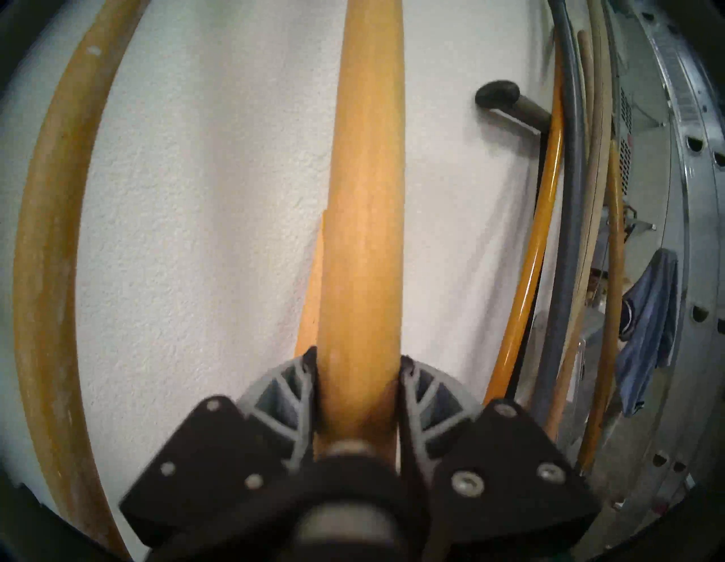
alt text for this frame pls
A gripper's two jaws close around an upright wooden pole in front of a white textured wall.
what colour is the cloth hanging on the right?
greyish blue
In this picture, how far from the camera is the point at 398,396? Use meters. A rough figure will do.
Around 0.10 m.
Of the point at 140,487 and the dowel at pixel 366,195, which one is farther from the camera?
Farther: the dowel at pixel 366,195
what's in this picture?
A wrist-camera view of a gripper at a wooden pole, with more poles or handles leaning along a pale wall and a metal ladder-like frame and a hanging cloth off to the right.
